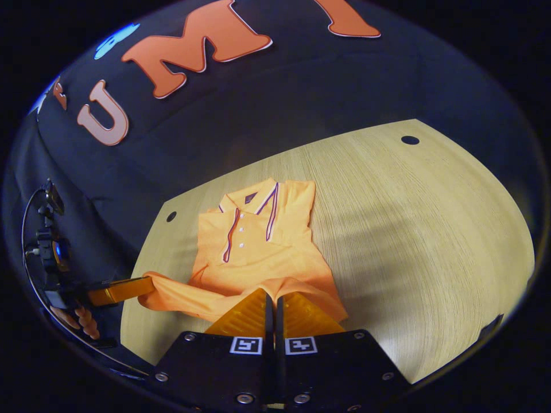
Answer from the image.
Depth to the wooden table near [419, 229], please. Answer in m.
Somewhere near 0.23 meters.
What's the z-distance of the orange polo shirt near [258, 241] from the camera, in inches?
It's roughly 13 inches from the lens.
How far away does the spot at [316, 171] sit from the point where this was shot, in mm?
Looks like 438 millimeters.
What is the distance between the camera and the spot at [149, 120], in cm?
It's roughly 41 centimeters from the lens.
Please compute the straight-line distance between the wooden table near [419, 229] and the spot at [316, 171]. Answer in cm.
My estimate is 28 centimeters.
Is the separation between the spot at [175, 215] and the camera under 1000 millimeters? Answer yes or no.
yes
